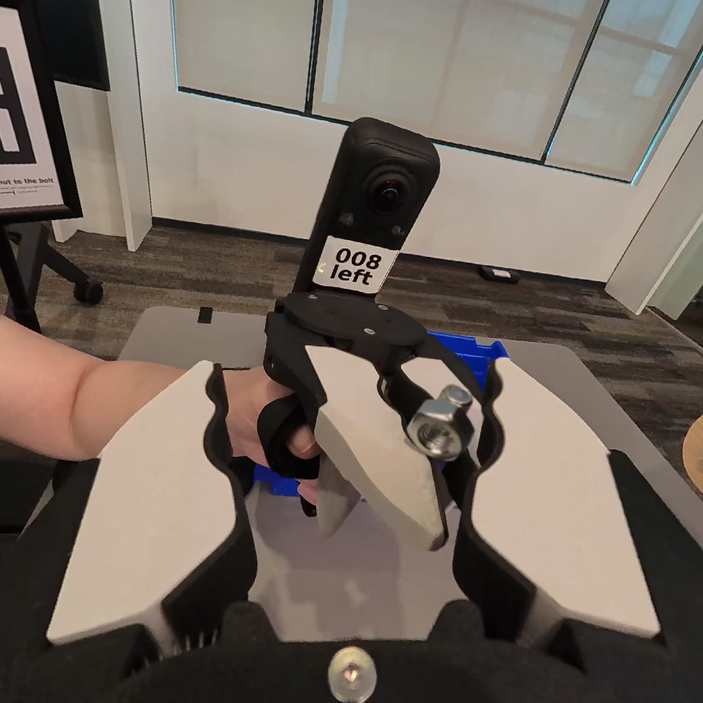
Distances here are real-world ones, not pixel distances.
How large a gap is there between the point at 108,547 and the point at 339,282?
17.9cm

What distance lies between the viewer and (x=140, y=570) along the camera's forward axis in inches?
2.53

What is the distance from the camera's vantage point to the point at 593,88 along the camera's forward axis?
2.680m

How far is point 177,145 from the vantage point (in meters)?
2.556

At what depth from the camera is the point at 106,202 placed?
2.473 meters

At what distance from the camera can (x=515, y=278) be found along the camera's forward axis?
10.160ft

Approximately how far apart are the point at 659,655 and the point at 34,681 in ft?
0.265

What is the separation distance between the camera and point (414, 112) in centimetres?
265.9

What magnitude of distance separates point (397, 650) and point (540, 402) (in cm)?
7.2

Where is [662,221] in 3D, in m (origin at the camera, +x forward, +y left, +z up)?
(2.961, -2.165, 0.882)

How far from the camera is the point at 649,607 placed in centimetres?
5.8

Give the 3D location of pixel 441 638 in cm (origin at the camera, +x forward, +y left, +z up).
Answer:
(5.3, -1.2, -3.9)

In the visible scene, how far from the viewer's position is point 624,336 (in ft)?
8.981

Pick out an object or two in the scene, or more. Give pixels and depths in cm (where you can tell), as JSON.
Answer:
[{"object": "frosted windows", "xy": [427, 3]}, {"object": "grey tabletop", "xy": [334, 586], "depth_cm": 35.9}]
